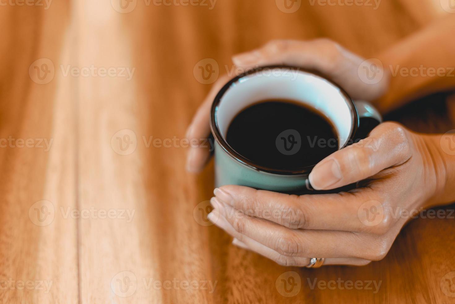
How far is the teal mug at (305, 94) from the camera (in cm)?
75.8
